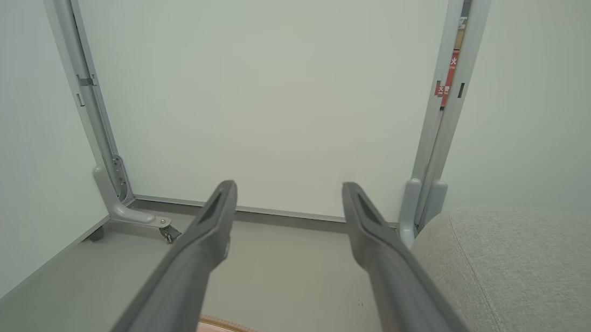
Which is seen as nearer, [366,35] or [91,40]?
[366,35]

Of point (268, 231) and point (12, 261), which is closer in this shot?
point (12, 261)

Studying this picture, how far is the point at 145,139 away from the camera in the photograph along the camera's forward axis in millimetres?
826

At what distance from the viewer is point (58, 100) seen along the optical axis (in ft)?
2.023

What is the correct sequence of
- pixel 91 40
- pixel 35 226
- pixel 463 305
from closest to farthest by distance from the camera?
pixel 463 305 < pixel 35 226 < pixel 91 40

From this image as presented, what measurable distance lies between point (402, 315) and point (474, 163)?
77.8 centimetres

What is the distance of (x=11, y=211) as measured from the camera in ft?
1.748

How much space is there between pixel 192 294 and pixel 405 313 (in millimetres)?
53

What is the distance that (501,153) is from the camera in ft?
2.240

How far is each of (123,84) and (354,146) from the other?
70.4 centimetres

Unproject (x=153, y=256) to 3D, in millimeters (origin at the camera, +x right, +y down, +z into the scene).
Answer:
(-430, 276, 768)

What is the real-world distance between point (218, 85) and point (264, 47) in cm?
16.4

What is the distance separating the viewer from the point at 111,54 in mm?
721

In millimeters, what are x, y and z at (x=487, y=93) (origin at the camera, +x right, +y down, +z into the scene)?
(448, -170, 632)

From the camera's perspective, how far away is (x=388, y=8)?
1.945 feet

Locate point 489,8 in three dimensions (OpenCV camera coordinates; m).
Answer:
(0.411, -0.334, 0.564)

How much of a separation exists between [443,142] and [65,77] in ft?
3.236

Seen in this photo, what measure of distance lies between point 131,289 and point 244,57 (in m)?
0.679

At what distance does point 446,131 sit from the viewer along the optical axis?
2.246 feet

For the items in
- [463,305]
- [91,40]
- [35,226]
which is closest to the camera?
[463,305]

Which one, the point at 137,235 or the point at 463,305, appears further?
the point at 137,235

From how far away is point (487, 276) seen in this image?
32.0 cm

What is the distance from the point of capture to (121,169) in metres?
0.879
